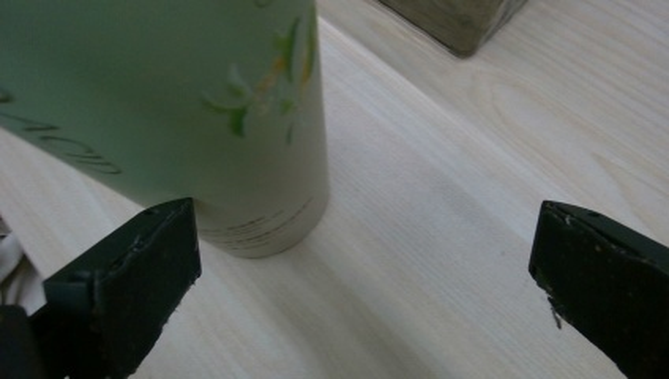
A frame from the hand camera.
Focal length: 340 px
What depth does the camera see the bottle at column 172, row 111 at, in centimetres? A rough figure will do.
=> 7cm
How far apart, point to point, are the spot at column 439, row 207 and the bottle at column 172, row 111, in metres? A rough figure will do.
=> 0.15m
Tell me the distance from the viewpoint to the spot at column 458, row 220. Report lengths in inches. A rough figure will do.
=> 7in
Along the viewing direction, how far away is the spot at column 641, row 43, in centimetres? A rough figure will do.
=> 22cm
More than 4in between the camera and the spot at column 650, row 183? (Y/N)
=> Y
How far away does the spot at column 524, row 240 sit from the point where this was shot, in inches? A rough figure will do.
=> 7in
